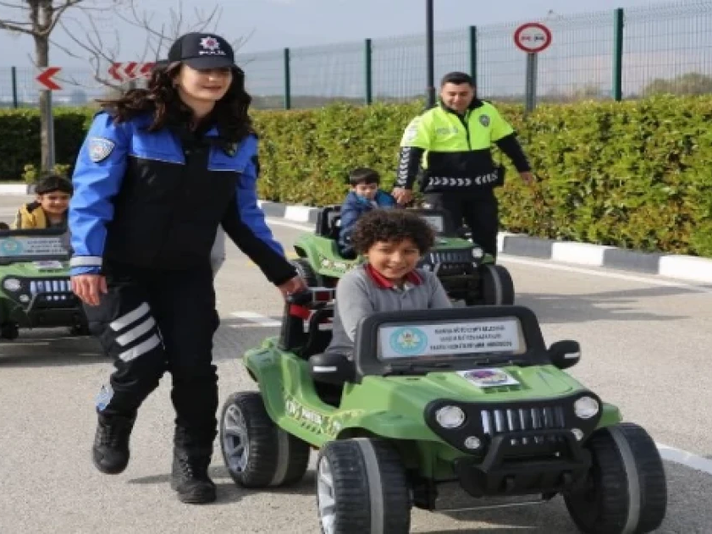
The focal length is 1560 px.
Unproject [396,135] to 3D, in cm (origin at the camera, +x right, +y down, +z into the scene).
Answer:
(51, -164, 1944)

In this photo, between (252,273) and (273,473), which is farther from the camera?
(252,273)

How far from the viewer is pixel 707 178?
13466 millimetres

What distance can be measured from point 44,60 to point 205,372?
28.0 m

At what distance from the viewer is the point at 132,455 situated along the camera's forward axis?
660 centimetres

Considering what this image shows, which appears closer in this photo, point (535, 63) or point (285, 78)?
point (535, 63)

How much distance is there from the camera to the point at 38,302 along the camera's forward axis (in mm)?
9047

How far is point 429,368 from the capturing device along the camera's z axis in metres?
5.30

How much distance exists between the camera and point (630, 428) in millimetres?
5113

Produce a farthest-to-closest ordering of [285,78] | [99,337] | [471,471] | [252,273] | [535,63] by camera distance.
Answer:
[285,78], [535,63], [252,273], [99,337], [471,471]

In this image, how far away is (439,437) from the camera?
4.77 meters

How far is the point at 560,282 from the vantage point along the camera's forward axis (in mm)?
13101

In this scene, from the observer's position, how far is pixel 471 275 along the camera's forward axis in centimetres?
1069

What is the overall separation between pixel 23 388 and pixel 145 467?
2.15 metres

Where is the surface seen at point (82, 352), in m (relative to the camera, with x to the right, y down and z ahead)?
(-1.68, 0.53, 9.56)

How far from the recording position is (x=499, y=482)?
4.72 metres

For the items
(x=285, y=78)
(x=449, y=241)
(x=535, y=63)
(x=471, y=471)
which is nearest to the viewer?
(x=471, y=471)

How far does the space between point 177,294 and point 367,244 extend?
735 mm

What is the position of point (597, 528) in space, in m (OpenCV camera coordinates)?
(0.78, 0.85, 5.05)

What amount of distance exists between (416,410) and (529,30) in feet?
47.1

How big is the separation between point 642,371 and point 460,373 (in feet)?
11.8

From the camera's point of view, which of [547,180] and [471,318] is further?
[547,180]

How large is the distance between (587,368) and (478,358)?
338 cm
